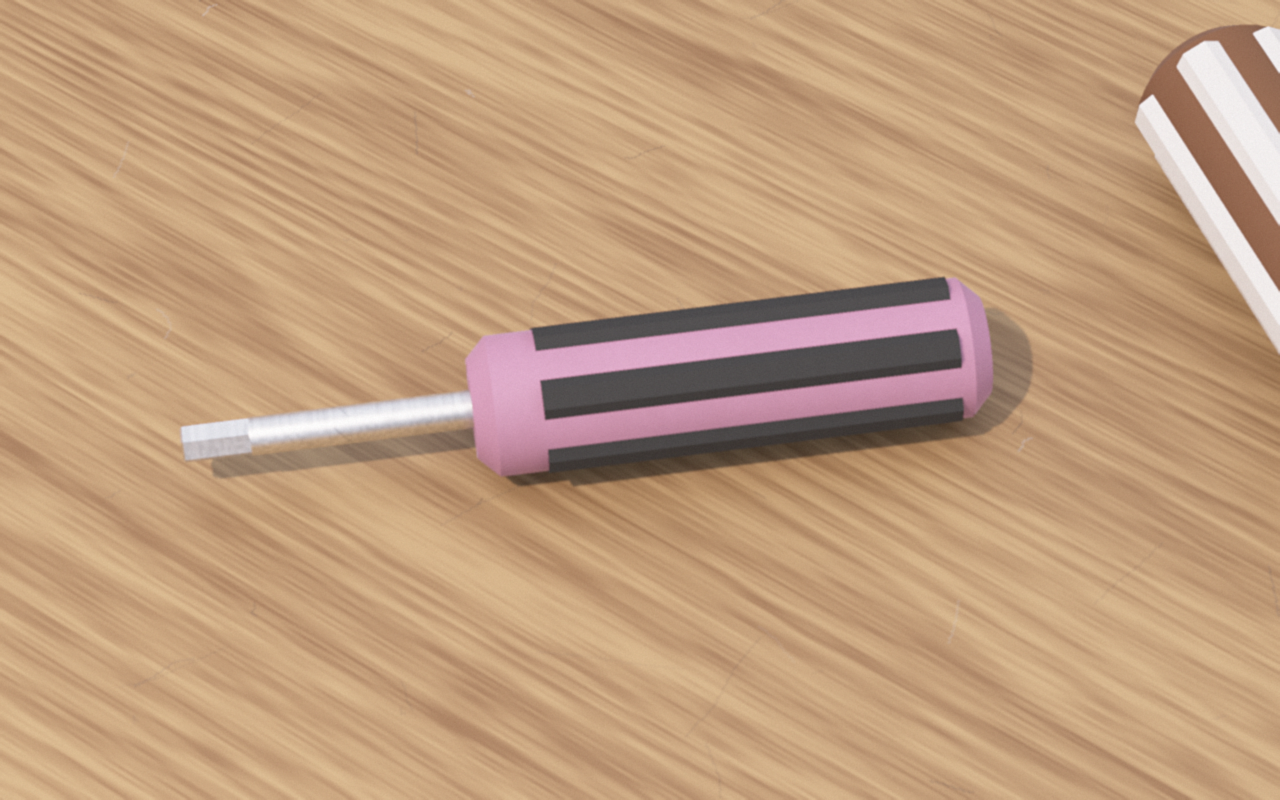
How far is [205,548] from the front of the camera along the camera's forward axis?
0.615 metres

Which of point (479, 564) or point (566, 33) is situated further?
point (566, 33)

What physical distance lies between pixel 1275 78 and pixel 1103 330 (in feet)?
0.150

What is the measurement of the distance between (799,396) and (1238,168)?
7.5 cm

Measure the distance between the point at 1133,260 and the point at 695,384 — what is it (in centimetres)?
8.0

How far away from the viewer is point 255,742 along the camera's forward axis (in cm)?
59.4

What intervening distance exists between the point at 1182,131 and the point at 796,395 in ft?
0.246

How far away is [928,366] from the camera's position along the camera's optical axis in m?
0.608

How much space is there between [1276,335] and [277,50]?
6.65 inches

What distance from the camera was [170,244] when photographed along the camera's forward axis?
25.58 inches

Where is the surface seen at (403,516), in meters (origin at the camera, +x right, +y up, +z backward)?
(-0.035, -0.017, -0.617)

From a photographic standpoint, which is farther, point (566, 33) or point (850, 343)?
point (566, 33)

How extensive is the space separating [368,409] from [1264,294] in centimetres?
13.2

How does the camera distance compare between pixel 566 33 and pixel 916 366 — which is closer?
pixel 916 366

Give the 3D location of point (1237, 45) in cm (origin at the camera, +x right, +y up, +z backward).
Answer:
(9.0, 5.3, -63.3)

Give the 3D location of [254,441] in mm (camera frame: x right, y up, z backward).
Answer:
(-56, -6, -610)

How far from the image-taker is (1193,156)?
630 millimetres

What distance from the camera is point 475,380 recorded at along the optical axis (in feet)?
1.994

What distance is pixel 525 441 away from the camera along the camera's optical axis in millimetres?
607

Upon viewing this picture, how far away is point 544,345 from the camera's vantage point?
0.608 m

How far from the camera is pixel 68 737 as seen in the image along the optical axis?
23.43 inches
